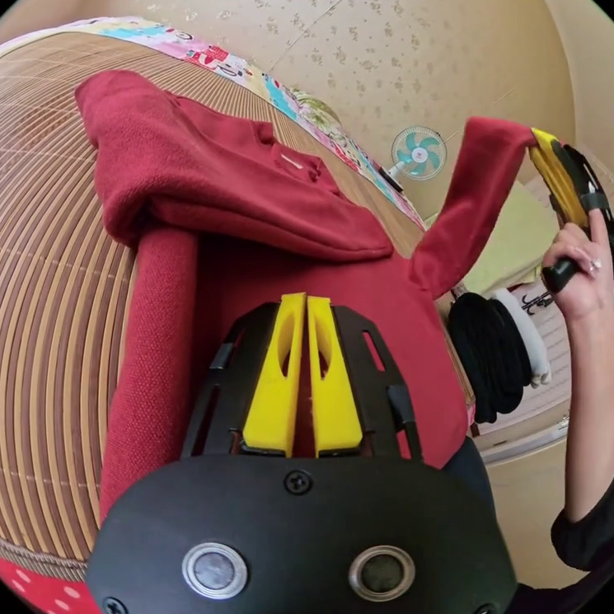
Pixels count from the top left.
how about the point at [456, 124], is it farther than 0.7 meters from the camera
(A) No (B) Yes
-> B
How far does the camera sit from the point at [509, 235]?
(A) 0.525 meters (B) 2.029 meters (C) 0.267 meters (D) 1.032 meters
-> B
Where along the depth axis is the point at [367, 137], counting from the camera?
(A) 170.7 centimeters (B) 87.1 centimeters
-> A
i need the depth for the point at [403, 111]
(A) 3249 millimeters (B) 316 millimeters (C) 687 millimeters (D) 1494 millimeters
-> D
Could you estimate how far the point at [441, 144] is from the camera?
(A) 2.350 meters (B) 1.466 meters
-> B
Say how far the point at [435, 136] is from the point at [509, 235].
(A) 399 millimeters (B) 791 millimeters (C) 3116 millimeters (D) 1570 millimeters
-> D
